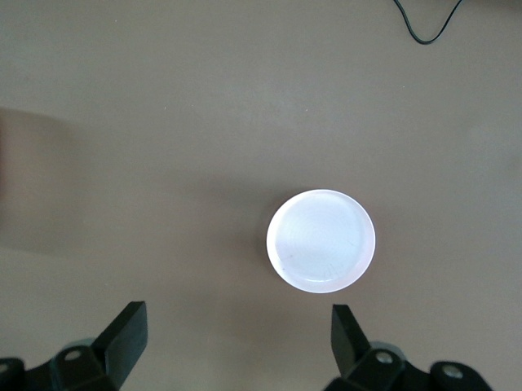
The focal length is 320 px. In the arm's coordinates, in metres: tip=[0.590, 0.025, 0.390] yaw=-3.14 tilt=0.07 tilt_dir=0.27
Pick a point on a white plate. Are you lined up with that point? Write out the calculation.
White plate: at (321, 232)
Where the gripper would land: (270, 200)
Error right in the image ≈ 0.090 m
Error up in the image ≈ -0.056 m
Image right, in the arm's axes = (cos(yaw), sin(yaw)) = (cos(-3.14), sin(-3.14)) = (-1.000, -0.002)
Image up, in the arm's axes = (-sin(yaw), cos(yaw)) = (0.002, -1.000)
Move = error right × image right + error up × image up = 0.090 × (-1.000, -0.002) + (-0.056) × (0.002, -1.000) = (-0.090, 0.056) m
Goal = tip + move = (0.590, 0.025) + (-0.090, 0.056) = (0.500, 0.081) m
Distance to move = √((-0.090)² + 0.056²) = 0.106 m
Lined up (within 0.02 m)? 0.106 ≥ 0.02, so no
